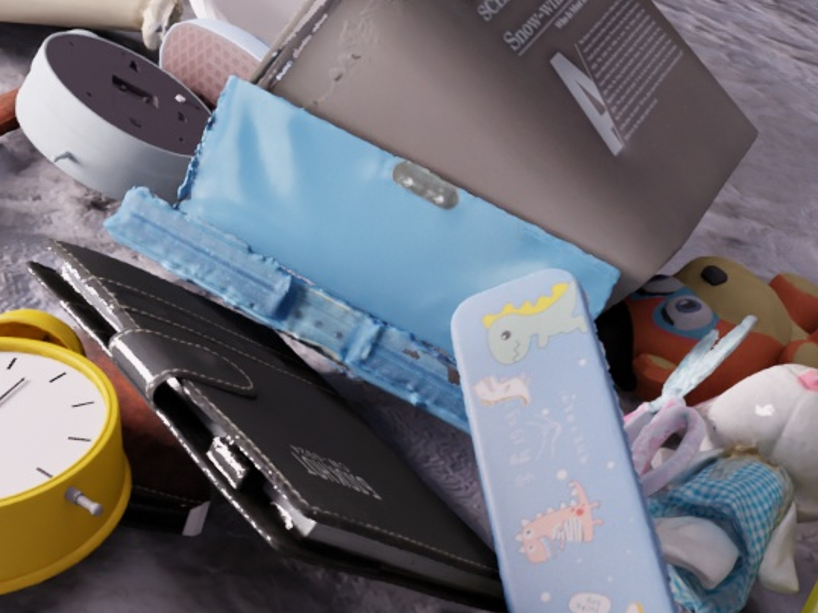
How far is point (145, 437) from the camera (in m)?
0.605
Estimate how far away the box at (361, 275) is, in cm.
68.7
